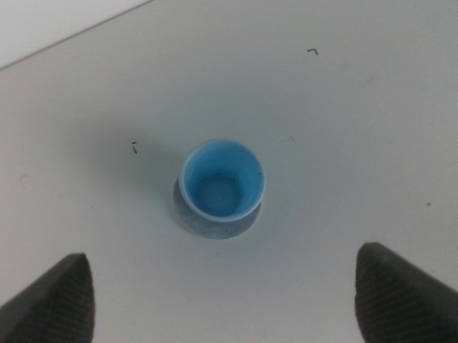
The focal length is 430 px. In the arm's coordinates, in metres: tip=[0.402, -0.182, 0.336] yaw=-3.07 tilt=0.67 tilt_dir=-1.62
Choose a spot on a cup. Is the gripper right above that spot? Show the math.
Cup: pixel (220, 187)
Going straight down, the gripper lands at: (192, 301)
Gap right in the image ≈ 0.029 m
Gap up in the image ≈ 0.111 m
Image right, in the arm's axes = (cos(yaw), sin(yaw)) = (cos(-3.07), sin(-3.07)) = (-0.997, -0.072)
Image up, in the arm's axes = (-sin(yaw), cos(yaw)) = (0.072, -0.997)
Move = gap right × image right + gap up × image up = 0.029 × (-0.997, -0.072) + 0.111 × (0.072, -0.997) = (-0.021, -0.113) m
New position = tip + move = (0.402, -0.182) + (-0.021, -0.113) = (0.381, -0.295) m
Length of the move = √((-0.021)² + (-0.113)²) = 0.115 m
Lined up (within 0.02 m)? 0.115 ≥ 0.02, so no
